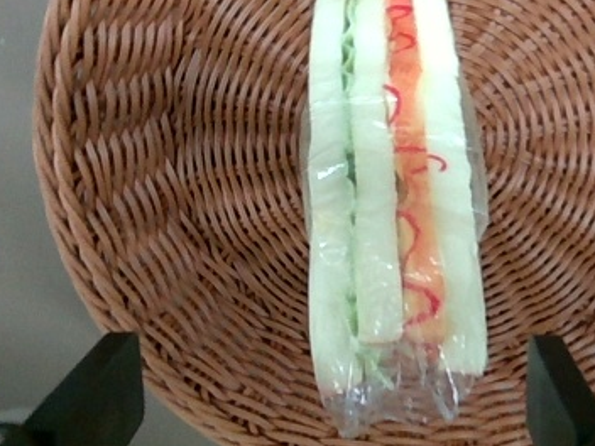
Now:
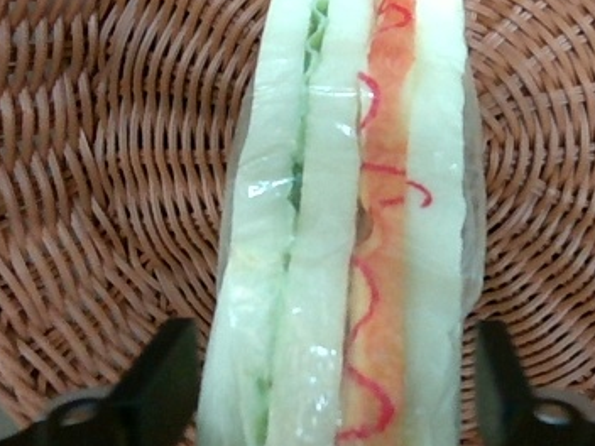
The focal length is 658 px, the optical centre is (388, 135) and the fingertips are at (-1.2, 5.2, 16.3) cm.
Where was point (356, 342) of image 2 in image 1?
[408, 263]
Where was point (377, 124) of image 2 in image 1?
[402, 118]
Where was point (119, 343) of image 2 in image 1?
[215, 322]
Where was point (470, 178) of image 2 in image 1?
[471, 147]
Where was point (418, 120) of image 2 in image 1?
[430, 112]
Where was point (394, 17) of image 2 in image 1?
[403, 42]
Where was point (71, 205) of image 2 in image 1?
[166, 217]
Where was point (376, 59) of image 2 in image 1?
[394, 74]
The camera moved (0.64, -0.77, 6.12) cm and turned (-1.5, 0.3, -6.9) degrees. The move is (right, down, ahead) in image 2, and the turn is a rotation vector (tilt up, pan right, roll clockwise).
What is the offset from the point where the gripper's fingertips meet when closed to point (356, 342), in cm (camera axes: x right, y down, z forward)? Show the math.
Match in image 1: (408, 263)
Lens distortion: small
Corrected for the turn = (408, 263) rotated by (1.5, -0.3, 6.9) degrees = (390, 246)
Disparity in y = 246 − 342 = -96 px
Pixels from centre = 246 − 135 = 111 px
Depth = (focal length × move down − pixels from centre × move ahead) ÷ disparity = (658 × (-0.77) − 111 × 6.12) ÷ (-96) = (-506.66 − 679.32) ÷ (-96) = -1185.98 ÷ (-96) = 12.4 cm
Right of the camera = (x − centre x) × depth ÷ focal length = (356 − 388) × 12.4 ÷ 658 = -0.6 cm
Down from the camera = (y − centre y) × depth ÷ focal length = (342 − 135) × 12.4 ÷ 658 = 3.9 cm
Offset = (right, down, depth) − fingertips = (-0.6, 3.9, 12.4) − (-1.2, 5.2, 16.3) = (0.6, -1.3, -3.9) cm
Would the fingertips close on that exact spot? no
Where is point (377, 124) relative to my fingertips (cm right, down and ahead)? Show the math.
Match in image 1: (402, 118)
Lens distortion: small
Corrected for the turn = (402, 118) rotated by (1.5, -0.3, 6.9) degrees = (402, 102)
Disparity in x = 402 − 377 = 25 px
Pixels from centre = 402 − 388 = 14 px
Depth = (focal length × move right − pixels from centre × move ahead) ÷ disparity = (658 × 0.64 − 14 × 6.12) ÷ 25 = (421.12 − 85.68) ÷ 25 = 335.44 ÷ 25 = 13.4 cm
Right of the camera = (x − centre x) × depth ÷ focal length = (377 − 388) × 13.4 ÷ 658 = -0.2 cm
Down from the camera = (y − centre y) × depth ÷ focal length = (124 − 135) × 13.4 ÷ 658 = -0.2 cm
Offset = (right, down, depth) − fingertips = (-0.2, -0.2, 13.4) − (-1.2, 5.2, 16.3) = (1.0, -5.4, -2.9) cm
Would the fingertips close on that exact spot? no
